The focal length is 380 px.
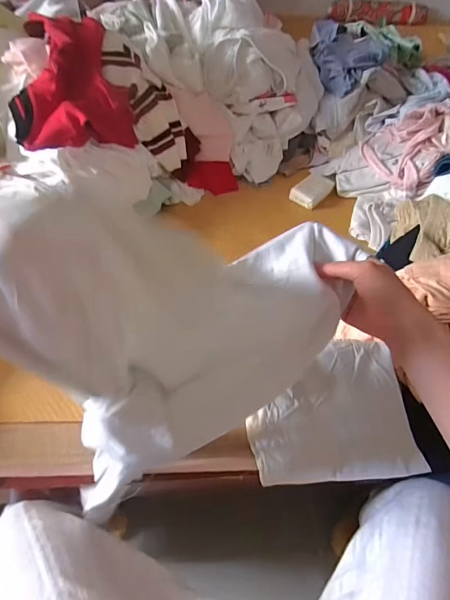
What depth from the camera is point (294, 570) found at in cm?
85.2

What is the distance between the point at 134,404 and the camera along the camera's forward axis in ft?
1.04

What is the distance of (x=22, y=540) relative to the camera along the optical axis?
0.48m

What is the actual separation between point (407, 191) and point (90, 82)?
0.69 meters

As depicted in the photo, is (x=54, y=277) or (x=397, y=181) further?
(x=397, y=181)

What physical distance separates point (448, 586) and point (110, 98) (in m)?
0.91

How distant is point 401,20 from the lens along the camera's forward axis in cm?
142.4

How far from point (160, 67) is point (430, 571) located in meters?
0.96

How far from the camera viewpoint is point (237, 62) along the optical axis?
2.831 feet

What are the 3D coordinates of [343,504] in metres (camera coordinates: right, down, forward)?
(0.265, 0.455, 0.850)

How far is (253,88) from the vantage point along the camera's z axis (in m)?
0.91

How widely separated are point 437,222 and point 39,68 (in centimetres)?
79.2

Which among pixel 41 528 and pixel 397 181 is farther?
pixel 397 181

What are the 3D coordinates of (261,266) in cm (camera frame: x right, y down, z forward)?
(3.9, -3.7, 41.4)

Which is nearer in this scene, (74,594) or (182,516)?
(74,594)

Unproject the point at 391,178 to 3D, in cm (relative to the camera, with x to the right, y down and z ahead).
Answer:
(37.7, -27.5, 86.7)

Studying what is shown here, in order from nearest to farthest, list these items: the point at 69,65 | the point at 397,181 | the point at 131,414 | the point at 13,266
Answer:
the point at 13,266 → the point at 131,414 → the point at 69,65 → the point at 397,181

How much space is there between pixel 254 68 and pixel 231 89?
0.07 metres

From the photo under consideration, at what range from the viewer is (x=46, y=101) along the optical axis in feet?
2.28

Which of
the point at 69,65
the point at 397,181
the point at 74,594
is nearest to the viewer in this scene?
the point at 74,594

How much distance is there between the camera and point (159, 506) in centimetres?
89.3

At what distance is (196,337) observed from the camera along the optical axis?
34.8 centimetres

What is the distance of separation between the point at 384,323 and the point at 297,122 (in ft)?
2.45
